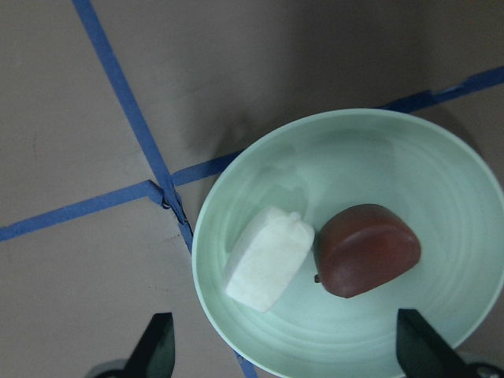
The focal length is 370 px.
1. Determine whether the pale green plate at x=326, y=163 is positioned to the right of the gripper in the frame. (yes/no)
Yes.
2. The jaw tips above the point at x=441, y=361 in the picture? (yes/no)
Yes.
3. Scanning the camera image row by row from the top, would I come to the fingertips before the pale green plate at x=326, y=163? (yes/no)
No.
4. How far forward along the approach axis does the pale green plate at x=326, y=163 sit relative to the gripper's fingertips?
7.7 cm.
